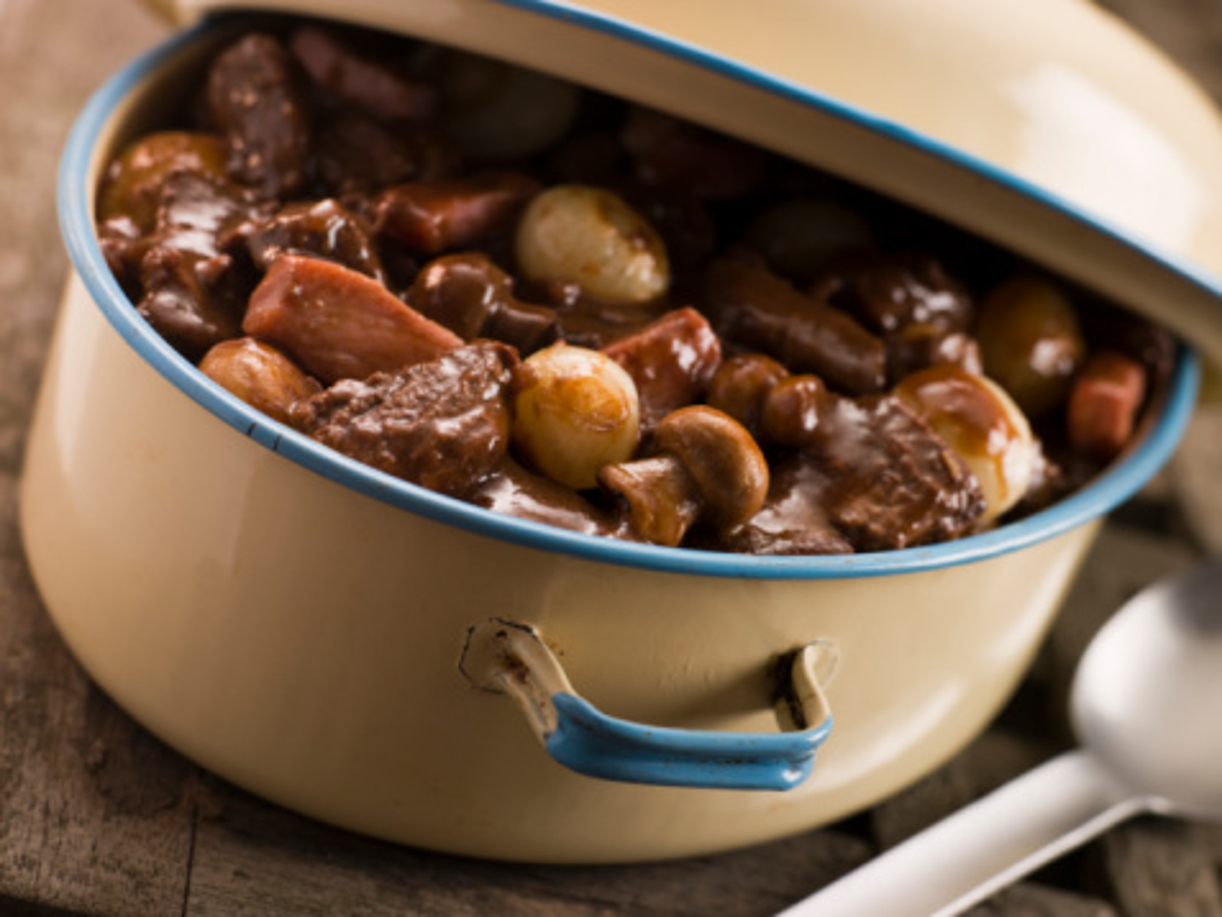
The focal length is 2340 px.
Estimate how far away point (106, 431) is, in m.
0.484
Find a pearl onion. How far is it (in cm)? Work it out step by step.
Position in the image: (593, 244)
Opposite edges: (523, 216), (669, 277)
Apparent span = sqrt((669 - 523)**2 + (277 - 216)**2) = 158 px
Physical span ~ 3.6 cm
Depth = focal length * physical span / apparent span = 2340 * 3.6 / 158 = 53.3 cm
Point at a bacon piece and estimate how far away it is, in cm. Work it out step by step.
Position in the image: (1105, 405)
Opposite edges: (1090, 454), (1120, 354)
Apparent span = sqrt((1120 - 1090)**2 + (454 - 354)**2) = 104 px
Physical span ~ 2.5 cm
Depth = focal length * physical span / apparent span = 2340 * 2.5 / 104 = 56.2 cm
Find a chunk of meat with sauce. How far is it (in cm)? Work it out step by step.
Position in the image: (421, 418)
Opposite edges: (301, 429), (508, 411)
Apparent span = sqrt((508 - 301)**2 + (429 - 411)**2) = 208 px
Physical span ~ 4.1 cm
Depth = focal length * physical span / apparent span = 2340 * 4.1 / 208 = 46.1 cm
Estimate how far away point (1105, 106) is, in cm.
54.9
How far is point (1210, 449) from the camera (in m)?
0.730
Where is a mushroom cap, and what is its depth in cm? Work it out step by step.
Position in the image: (716, 462)
Opposite edges: (680, 408), (754, 513)
Apparent span = sqrt((754 - 680)**2 + (513 - 408)**2) = 128 px
Physical span ~ 2.6 cm
Depth = focal length * physical span / apparent span = 2340 * 2.6 / 128 = 47.5 cm
